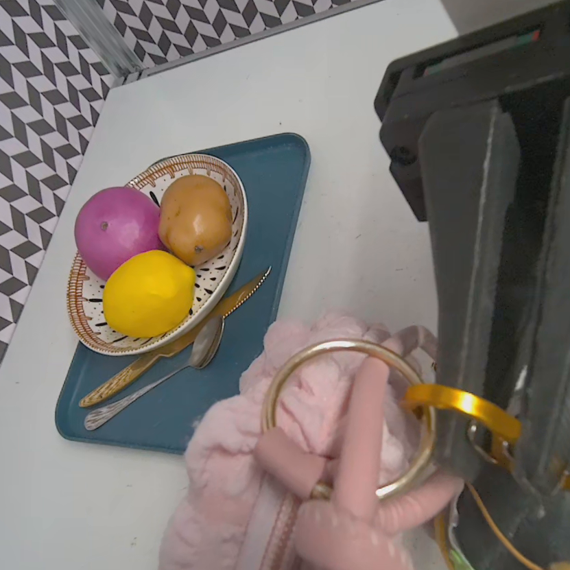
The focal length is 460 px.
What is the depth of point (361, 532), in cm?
7.9
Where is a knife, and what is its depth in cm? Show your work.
Position in the image: (127, 376)
Edge pixels: (83, 407), (262, 283)
Span in the image = sqrt((262 - 83)^2 + (407 - 283)^2) = 218 px
Real span: about 19.7 cm
Distance = focal length * real span / span in the image = 460 * 19.7 / 218 = 41.6 cm
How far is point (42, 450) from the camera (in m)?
0.434
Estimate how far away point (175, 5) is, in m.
0.588
